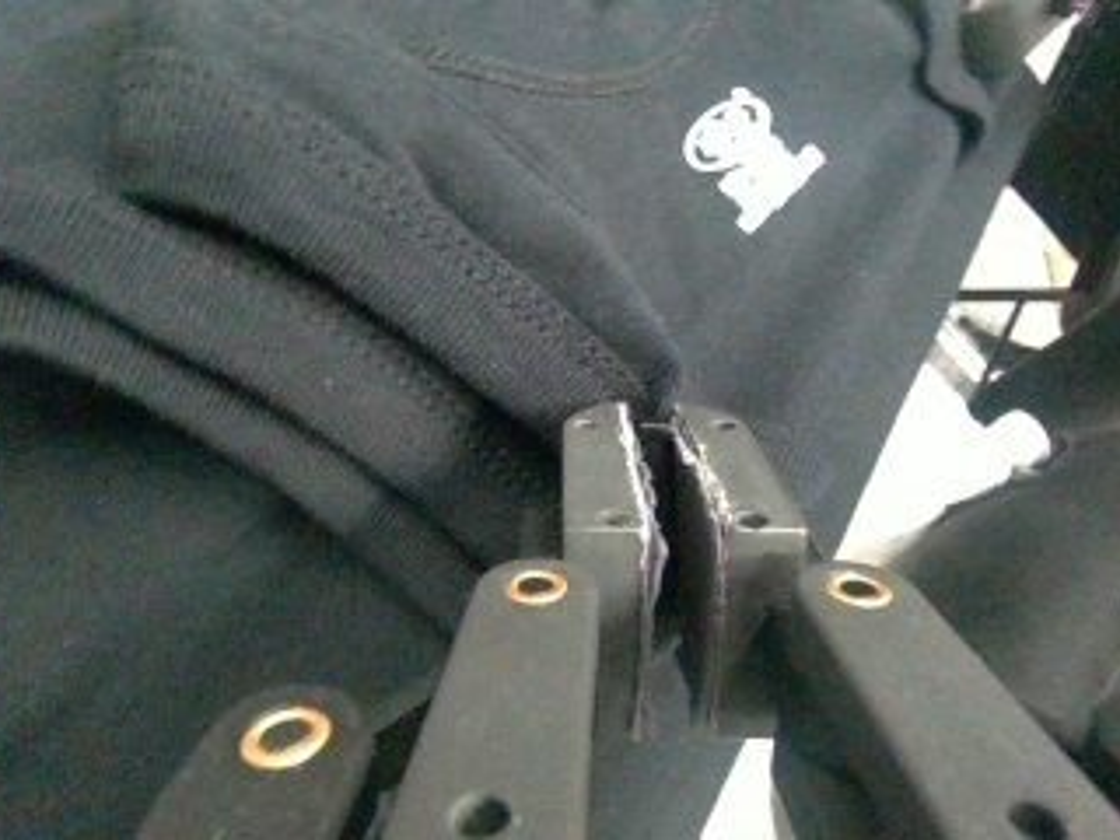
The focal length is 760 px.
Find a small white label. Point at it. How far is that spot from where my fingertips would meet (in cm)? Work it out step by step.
Where the fingertips would meet: pixel (645, 470), depth ≈ 11.4 cm
Small white label: pixel (733, 148), depth ≈ 16.2 cm
Forward = object depth - fingertip depth = 16.2 - 11.4 = 4.8 cm
Right of the fingertips ≈ 2.3 cm
Down from the fingertips ≈ -6.5 cm
Distance = √(forward² + right² + down²) = √(4.8² + 2.3² + (-6.5)²) = 8.4 cm
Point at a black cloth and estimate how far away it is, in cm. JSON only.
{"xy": [341, 222], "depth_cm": 8.4}
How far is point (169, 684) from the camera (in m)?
0.095
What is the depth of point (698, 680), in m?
0.084
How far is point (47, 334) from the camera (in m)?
0.093
